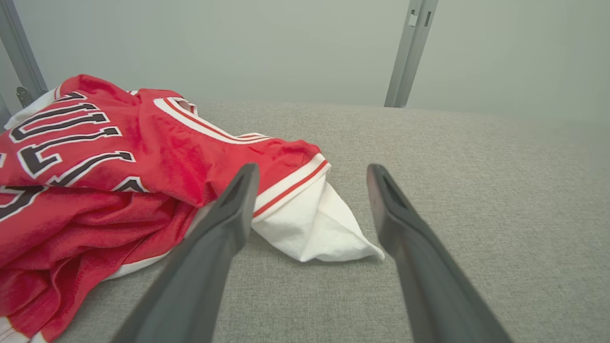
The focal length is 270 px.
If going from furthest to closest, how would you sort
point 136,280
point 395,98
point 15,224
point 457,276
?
point 395,98 > point 136,280 > point 15,224 > point 457,276

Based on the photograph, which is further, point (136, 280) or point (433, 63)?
point (433, 63)

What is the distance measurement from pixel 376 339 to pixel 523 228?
182mm

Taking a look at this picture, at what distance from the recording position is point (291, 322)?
0.580 ft

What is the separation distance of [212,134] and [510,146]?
386mm

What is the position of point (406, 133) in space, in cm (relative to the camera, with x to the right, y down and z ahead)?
(13.8, -5.2, 36.3)

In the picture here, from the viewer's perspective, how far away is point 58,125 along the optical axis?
0.181m

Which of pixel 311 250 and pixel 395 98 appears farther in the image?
pixel 395 98

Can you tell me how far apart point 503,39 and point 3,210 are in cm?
89.8

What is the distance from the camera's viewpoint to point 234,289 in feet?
0.618

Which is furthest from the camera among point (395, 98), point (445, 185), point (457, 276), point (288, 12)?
point (395, 98)

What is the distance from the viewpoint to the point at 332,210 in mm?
212

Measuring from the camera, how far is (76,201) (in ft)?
0.541

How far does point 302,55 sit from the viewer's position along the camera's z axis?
62.6 cm

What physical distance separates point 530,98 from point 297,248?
911 mm

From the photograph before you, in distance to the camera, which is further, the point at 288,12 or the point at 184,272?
the point at 288,12

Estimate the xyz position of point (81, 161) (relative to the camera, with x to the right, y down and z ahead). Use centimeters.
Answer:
(-14.1, -0.6, 16.6)

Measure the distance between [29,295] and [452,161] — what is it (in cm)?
39.0

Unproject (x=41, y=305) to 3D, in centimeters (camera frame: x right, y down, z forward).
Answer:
(-16.5, 8.5, 16.3)

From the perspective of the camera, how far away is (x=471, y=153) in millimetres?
331

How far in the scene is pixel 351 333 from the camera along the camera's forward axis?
0.573ft

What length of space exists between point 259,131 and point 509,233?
0.280 meters

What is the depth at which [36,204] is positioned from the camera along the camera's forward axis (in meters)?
0.159
